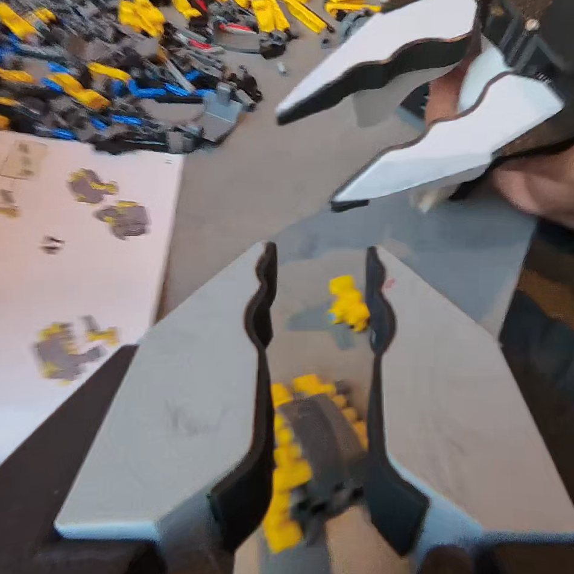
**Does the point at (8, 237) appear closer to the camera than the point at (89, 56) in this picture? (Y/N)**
Y

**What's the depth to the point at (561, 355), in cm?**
35.5 centimeters

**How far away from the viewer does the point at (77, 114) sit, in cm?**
29.1 centimeters

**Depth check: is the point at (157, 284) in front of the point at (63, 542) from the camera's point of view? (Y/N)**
N

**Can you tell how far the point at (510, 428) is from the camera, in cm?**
7.4 centimeters

